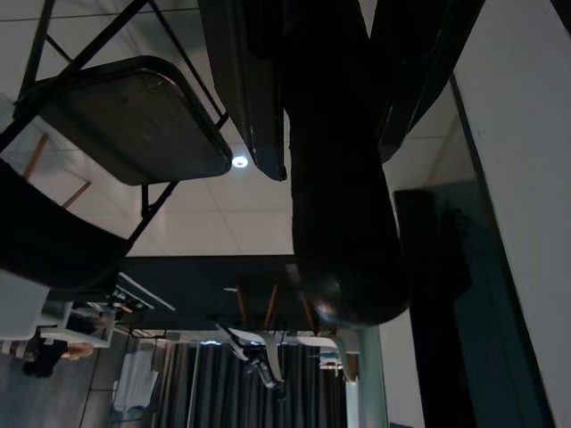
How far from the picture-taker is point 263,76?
6.4 cm

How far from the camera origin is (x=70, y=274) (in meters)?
0.85

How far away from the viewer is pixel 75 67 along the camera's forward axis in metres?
0.70

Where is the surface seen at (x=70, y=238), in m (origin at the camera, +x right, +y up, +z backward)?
(-0.514, -0.042, -0.825)

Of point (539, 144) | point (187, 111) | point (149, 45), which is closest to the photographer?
point (539, 144)

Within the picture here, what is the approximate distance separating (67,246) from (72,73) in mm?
388

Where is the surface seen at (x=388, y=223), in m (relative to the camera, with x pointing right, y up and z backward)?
(0.019, 0.000, -0.067)

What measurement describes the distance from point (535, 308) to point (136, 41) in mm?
1165

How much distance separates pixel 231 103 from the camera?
7.1 centimetres

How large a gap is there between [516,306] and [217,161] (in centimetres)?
72.4

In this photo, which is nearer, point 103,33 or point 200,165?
point 103,33

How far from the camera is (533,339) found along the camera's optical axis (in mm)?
615

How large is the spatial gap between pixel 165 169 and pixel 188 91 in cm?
28.0

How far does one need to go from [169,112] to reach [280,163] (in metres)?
0.75

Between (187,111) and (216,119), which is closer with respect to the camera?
(187,111)

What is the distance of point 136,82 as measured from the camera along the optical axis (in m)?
0.69

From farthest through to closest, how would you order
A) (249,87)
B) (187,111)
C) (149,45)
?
1. (149,45)
2. (187,111)
3. (249,87)

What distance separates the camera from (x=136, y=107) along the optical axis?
748 millimetres

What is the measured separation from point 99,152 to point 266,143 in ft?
3.12

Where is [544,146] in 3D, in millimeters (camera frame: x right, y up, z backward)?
(425, 123, -578)

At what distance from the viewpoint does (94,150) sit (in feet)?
2.89

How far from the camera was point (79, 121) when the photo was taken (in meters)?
0.80

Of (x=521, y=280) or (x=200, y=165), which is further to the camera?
(x=200, y=165)
